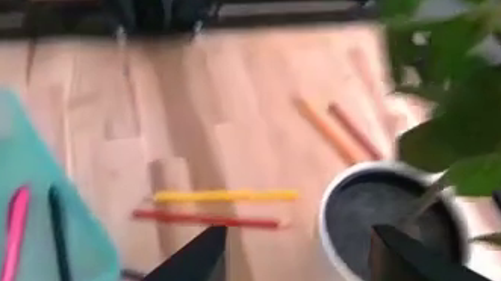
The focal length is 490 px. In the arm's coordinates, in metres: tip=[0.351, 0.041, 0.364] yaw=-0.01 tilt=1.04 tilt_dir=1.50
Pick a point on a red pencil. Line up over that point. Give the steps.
Red pencil: at (144, 213)
Where the gripper would land: below the image
Gap right in the image ≈ -0.093 m
Gap up in the image ≈ 0.231 m
Image right, in the arm's axes = (cos(yaw), sin(yaw)) = (cos(-0.01), sin(-0.01)) = (1.000, -0.010)
Image up, in the arm's axes = (-sin(yaw), cos(yaw)) = (0.010, 1.000)
Move = gap right × image right + gap up × image up = -0.093 × (1.000, -0.010) + 0.231 × (0.010, 1.000) = (-0.091, 0.232) m
Goal = tip + move = (0.351, 0.041) + (-0.091, 0.232) = (0.260, 0.273) m
Length of the move = √((-0.091)² + 0.232²) = 0.249 m
Lined up to begin with (within 0.02 m)? 0.249 ≥ 0.02, so no
